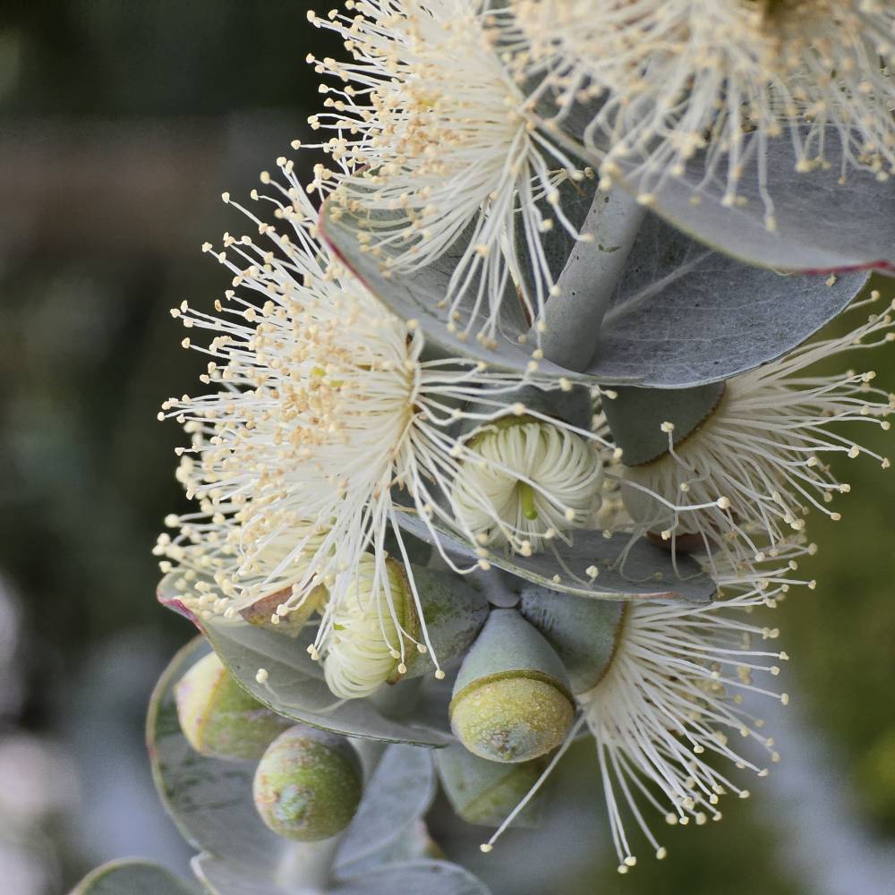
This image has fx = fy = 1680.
Measure the straight-line distance from the green gum nut at (511, 694) to the flower bud at (383, 639). Use cm. Tell me briefly.
Answer: Somewhere around 1.0 cm.
How much distance separates the camera from the budding flower center at (526, 483) in cm? Tell me briefly.
Answer: Around 11.2 cm.
What does the green gum nut at (511, 694) measure across in cm? Tell me briefly.
Answer: 0.8 cm or so.
